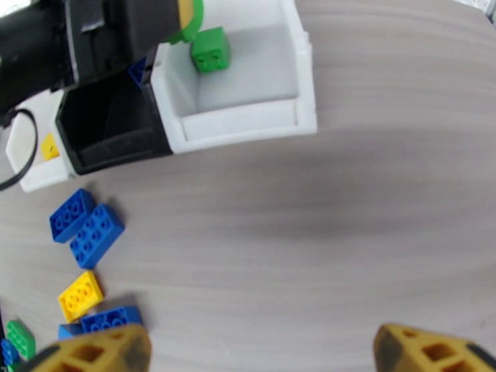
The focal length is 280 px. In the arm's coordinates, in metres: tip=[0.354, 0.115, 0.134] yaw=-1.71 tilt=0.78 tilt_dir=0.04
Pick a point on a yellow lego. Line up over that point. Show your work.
Yellow lego: at (82, 296)
Where the gripper would land: (297, 312)
Gap right in the picture ≈ -0.214 m
Gap up in the picture ≈ -0.002 m
Picture right, in the arm's axes = (cos(yaw), sin(yaw)) = (cos(-1.71), sin(-1.71)) = (-0.139, -0.990)
Picture up, in the arm's axes = (-sin(yaw), cos(yaw)) = (0.990, -0.139)
Move = gap right × picture right + gap up × picture up = -0.214 × (-0.139, -0.990) + (-0.002) × (0.990, -0.139) = (0.028, 0.212) m
Target = tip + move = (0.354, 0.115) + (0.028, 0.212) = (0.382, 0.327) m
Length of the move = √(0.028² + 0.212²) = 0.214 m
Lined up before moving (within 0.02 m)? 0.214 ≥ 0.02, so no
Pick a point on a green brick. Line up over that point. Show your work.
Green brick: at (210, 47)
Where the gripper would land: (297, 312)
Gap right in the picture ≈ -0.069 m
Gap up in the picture ≈ 0.240 m
Picture right, in the arm's axes = (cos(yaw), sin(yaw)) = (cos(-1.71), sin(-1.71)) = (-0.139, -0.990)
Picture up, in the arm's axes = (-sin(yaw), cos(yaw)) = (0.990, -0.139)
Move = gap right × picture right + gap up × picture up = -0.069 × (-0.139, -0.990) + 0.240 × (0.990, -0.139) = (0.247, 0.035) m
Target = tip + move = (0.354, 0.115) + (0.247, 0.035) = (0.601, 0.150) m
Length of the move = √(0.247² + 0.035²) = 0.249 m
Lined up before moving (within 0.02 m)? 0.249 ≥ 0.02, so no
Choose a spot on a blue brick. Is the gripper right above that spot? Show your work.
Blue brick: at (103, 227)
Where the gripper would land: (297, 312)
Gap right in the picture ≈ -0.173 m
Gap up in the picture ≈ 0.068 m
Picture right, in the arm's axes = (cos(yaw), sin(yaw)) = (cos(-1.71), sin(-1.71)) = (-0.139, -0.990)
Picture up, in the arm's axes = (-sin(yaw), cos(yaw)) = (0.990, -0.139)
Move = gap right × picture right + gap up × picture up = -0.173 × (-0.139, -0.990) + 0.068 × (0.990, -0.139) = (0.091, 0.162) m
Target = tip + move = (0.354, 0.115) + (0.091, 0.162) = (0.445, 0.277) m
Length of the move = √(0.091² + 0.162²) = 0.186 m
Lined up (within 0.02 m)? 0.186 ≥ 0.02, so no
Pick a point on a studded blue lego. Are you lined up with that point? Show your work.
Studded blue lego: at (67, 219)
Where the gripper would land: (297, 312)
Gap right in the picture ≈ -0.231 m
Gap up in the picture ≈ 0.077 m
Picture right, in the arm's axes = (cos(yaw), sin(yaw)) = (cos(-1.71), sin(-1.71)) = (-0.139, -0.990)
Picture up, in the arm's axes = (-sin(yaw), cos(yaw)) = (0.990, -0.139)
Move = gap right × picture right + gap up × picture up = -0.231 × (-0.139, -0.990) + 0.077 × (0.990, -0.139) = (0.108, 0.218) m
Target = tip + move = (0.354, 0.115) + (0.108, 0.218) = (0.462, 0.333) m
Length of the move = √(0.108² + 0.218²) = 0.243 m
Lined up (within 0.02 m)? 0.243 ≥ 0.02, so no
